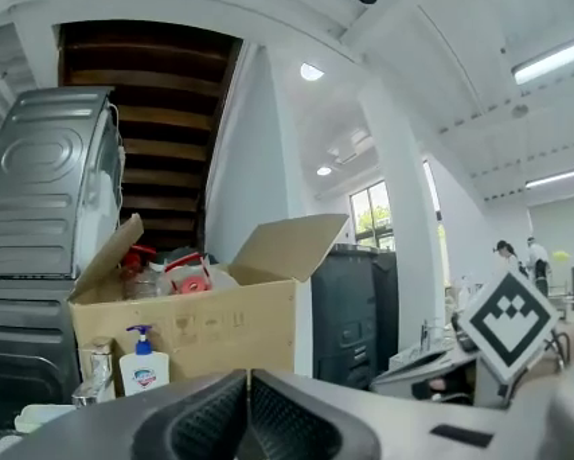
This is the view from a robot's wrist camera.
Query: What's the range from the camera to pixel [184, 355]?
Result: 1.1 ft
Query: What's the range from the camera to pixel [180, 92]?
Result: 4.2 ft
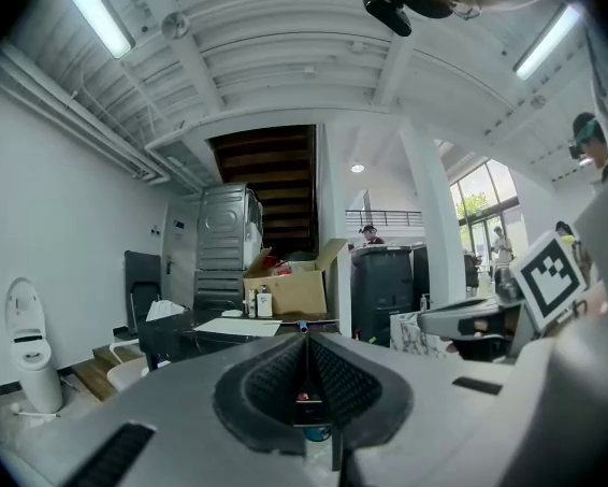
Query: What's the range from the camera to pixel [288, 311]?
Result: 3.3 ft
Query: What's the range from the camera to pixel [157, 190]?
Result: 7.0 ft
